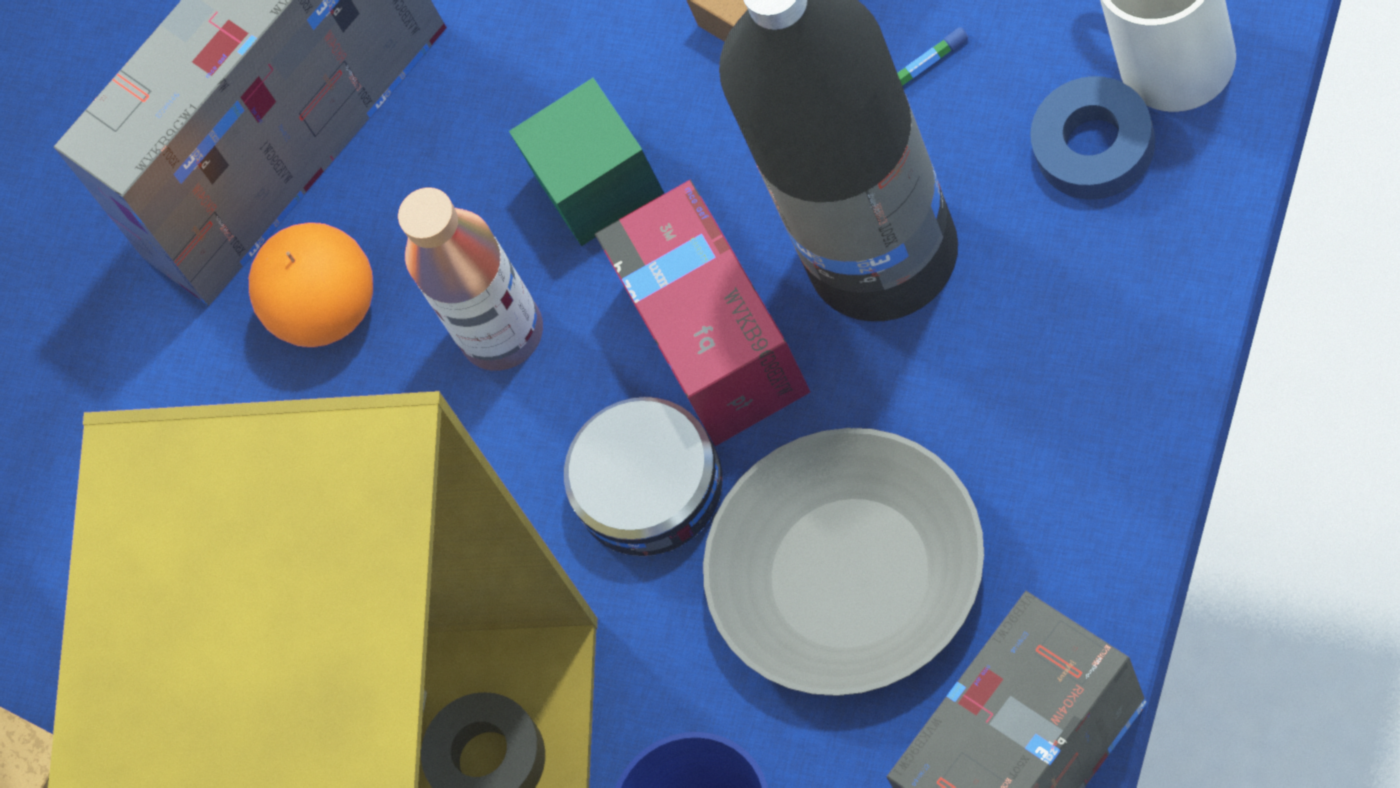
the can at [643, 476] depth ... 226 centimetres
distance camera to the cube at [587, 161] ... 232 centimetres
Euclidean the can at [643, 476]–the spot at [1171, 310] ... 31 centimetres
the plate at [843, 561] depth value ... 225 centimetres
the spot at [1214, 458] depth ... 223 centimetres
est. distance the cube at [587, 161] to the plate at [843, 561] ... 28 centimetres
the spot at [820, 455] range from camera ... 226 centimetres
